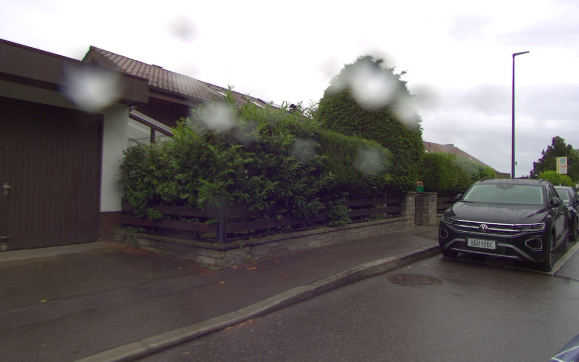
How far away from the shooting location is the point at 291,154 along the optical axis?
671 centimetres

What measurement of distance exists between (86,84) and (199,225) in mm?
2840

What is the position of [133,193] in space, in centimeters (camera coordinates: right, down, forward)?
(-286, 22, 662)

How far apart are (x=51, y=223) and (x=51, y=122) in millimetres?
1619

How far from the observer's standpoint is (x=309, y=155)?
719 centimetres

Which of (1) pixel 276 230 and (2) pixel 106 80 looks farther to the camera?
(1) pixel 276 230

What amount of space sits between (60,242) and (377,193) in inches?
275

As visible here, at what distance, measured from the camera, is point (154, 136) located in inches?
308

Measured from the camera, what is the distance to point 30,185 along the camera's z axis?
224 inches

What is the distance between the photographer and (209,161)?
223 inches

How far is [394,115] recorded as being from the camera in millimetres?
9447

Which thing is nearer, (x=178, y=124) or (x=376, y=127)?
(x=178, y=124)

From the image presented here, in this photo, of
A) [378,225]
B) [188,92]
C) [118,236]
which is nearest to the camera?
[118,236]

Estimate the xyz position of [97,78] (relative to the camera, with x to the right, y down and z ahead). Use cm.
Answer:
(-315, -162, 588)

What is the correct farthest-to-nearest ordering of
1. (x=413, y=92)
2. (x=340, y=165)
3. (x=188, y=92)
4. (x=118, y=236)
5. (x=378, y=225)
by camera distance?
(x=188, y=92)
(x=413, y=92)
(x=378, y=225)
(x=340, y=165)
(x=118, y=236)

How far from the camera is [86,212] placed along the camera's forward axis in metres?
6.41

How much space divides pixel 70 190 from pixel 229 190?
2.83 meters

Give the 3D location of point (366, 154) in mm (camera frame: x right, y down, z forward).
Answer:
(1687, -571, 8369)

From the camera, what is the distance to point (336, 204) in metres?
8.00

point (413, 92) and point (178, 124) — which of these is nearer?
point (178, 124)

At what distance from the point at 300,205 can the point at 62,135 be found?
14.3 ft

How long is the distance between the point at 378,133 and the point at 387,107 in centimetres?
70

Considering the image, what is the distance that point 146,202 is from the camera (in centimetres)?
652
